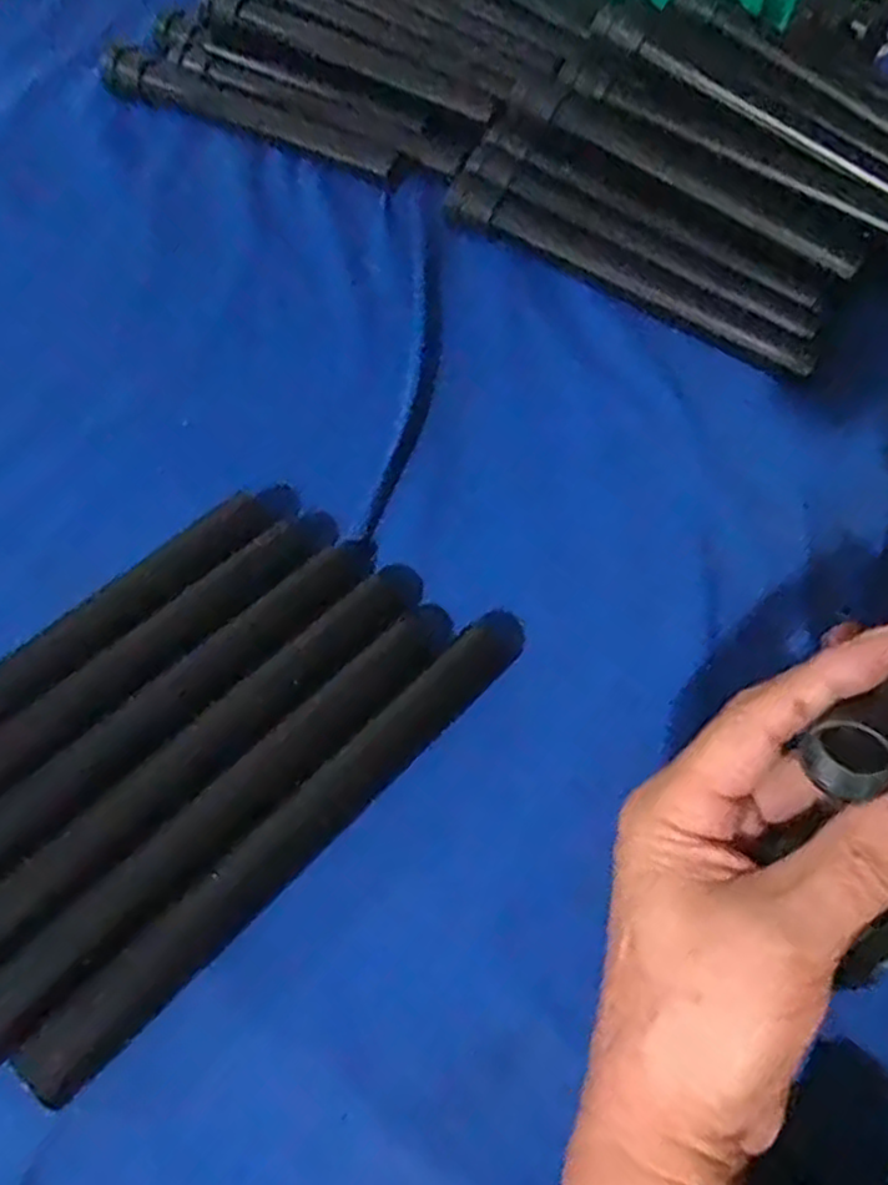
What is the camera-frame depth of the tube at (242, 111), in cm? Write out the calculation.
Edges: (104, 62), (390, 159)
Real size parallel to the image plane ≈ 21.5 cm
Size in the image = sqrt((390 - 104)^2 + (159 - 62)^2) = 302 px
Focal length ≈ 830 px
Depth = focal length * real size / size in the image = 830 * 21.5 / 302 = 59.1 cm
